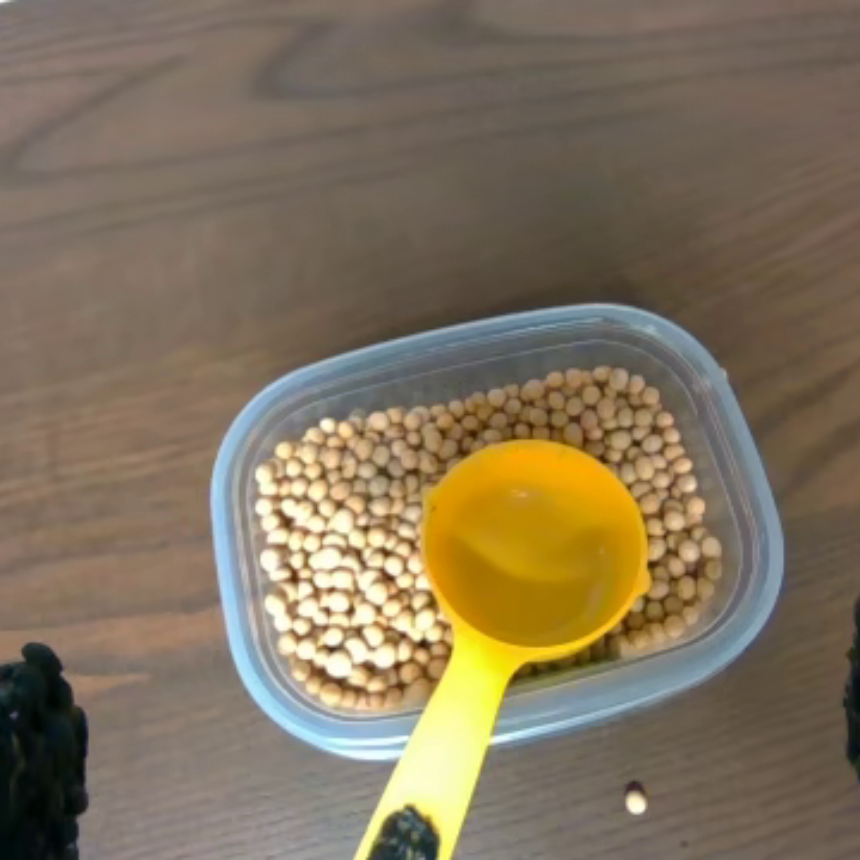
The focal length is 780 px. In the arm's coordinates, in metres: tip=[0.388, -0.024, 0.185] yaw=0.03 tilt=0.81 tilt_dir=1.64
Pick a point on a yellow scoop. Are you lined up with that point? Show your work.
Yellow scoop: pixel (533, 545)
Where the gripper would land if it went straight down: (455, 725)
Offset right in the image ~ 0.024 m
Offset up in the image ~ 0.051 m
Image right, in the arm's axes = (cos(yaw), sin(yaw)) = (cos(0.03), sin(0.03)) = (1.000, 0.030)
Image up, in the arm's axes = (-sin(yaw), cos(yaw)) = (-0.030, 1.000)
Move = offset right * image right + offset up * image up = 0.024 * (1.000, 0.030) + 0.051 * (-0.030, 1.000) = (0.022, 0.052) m
New position = tip + move = (0.388, -0.024) + (0.022, 0.052) = (0.410, 0.028) m
Length of the move = sqrt(0.022**2 + 0.052**2) = 0.056 m
Lined up (within 0.02 m)? 0.056 >= 0.02, so no
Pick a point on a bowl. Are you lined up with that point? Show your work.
Bowl: pixel (438, 366)
Where the gripper would land if it went straight down: (455, 725)
Offset right in the image ~ -0.005 m
Offset up in the image ~ 0.107 m
Image right, in the arm's axes = (cos(yaw), sin(yaw)) = (cos(0.03), sin(0.03)) = (1.000, 0.030)
Image up, in the arm's axes = (-sin(yaw), cos(yaw)) = (-0.030, 1.000)
Move = offset right * image right + offset up * image up = -0.005 * (1.000, 0.030) + 0.107 * (-0.030, 1.000) = (-0.008, 0.107) m
New position = tip + move = (0.388, -0.024) + (-0.008, 0.107) = (0.380, 0.083) m
Length of the move = sqrt((-0.008)**2 + 0.107**2) = 0.107 m
Lined up (within 0.02 m)? 0.107 >= 0.02, so no
